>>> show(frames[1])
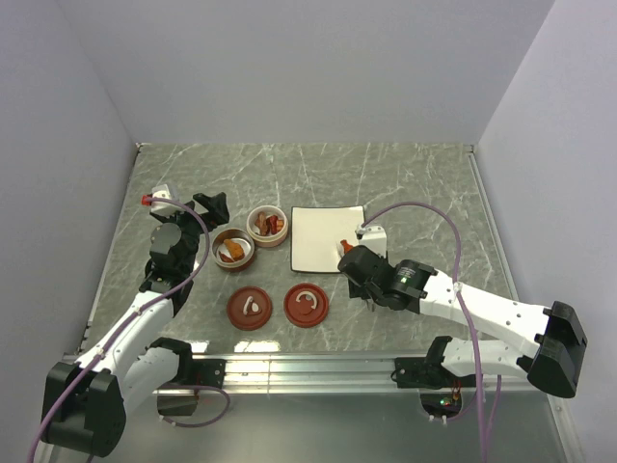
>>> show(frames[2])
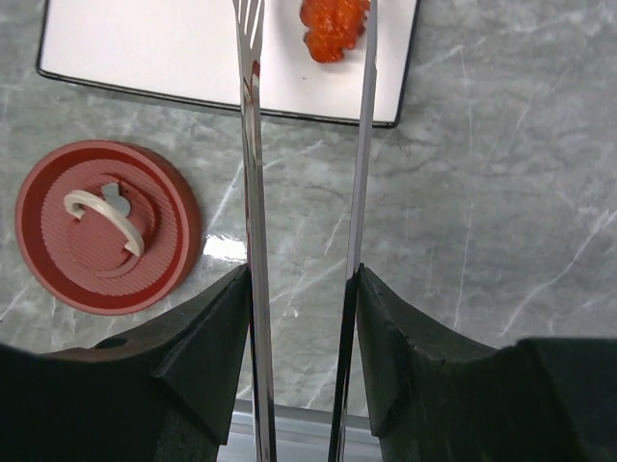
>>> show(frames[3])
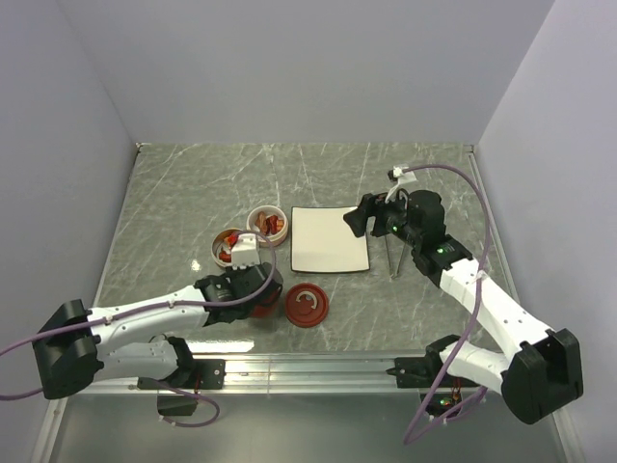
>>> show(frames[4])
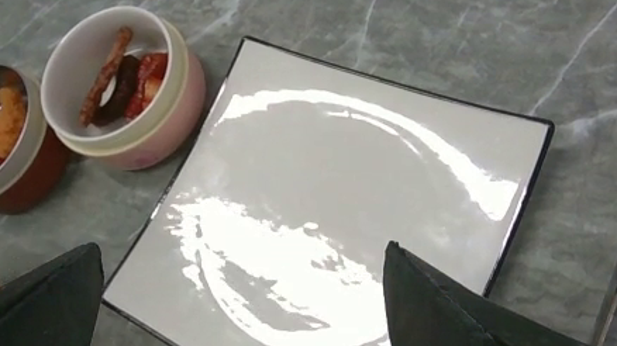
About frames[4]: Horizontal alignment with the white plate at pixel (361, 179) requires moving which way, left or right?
Aligning the TCP with the white plate at pixel (361, 179) requires a shift to the right.

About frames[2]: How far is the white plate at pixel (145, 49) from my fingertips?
Distance from the fingertips to the white plate at pixel (145, 49): 17.5 cm.

